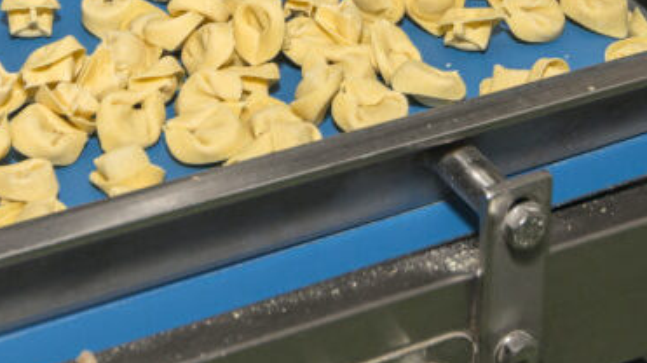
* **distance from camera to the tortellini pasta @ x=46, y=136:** 105.3 centimetres
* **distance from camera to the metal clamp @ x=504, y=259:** 99.7 centimetres
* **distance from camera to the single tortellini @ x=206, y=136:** 105.5 centimetres
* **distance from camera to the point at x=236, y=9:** 112.8 centimetres
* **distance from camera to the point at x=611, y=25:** 115.3 centimetres
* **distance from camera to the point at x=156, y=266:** 98.5 centimetres
